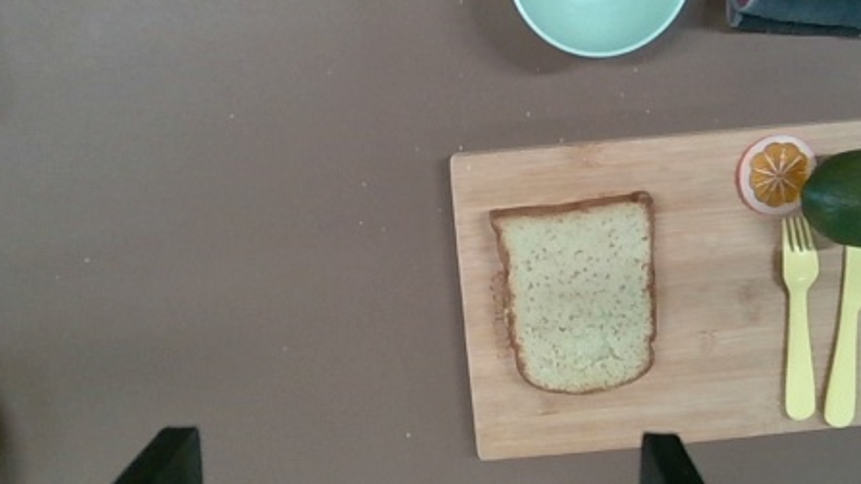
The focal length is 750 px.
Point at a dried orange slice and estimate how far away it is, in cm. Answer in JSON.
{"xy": [777, 164], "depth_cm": 52.8}
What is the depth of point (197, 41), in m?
0.53
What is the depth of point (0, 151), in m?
0.54
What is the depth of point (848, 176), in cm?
48.8
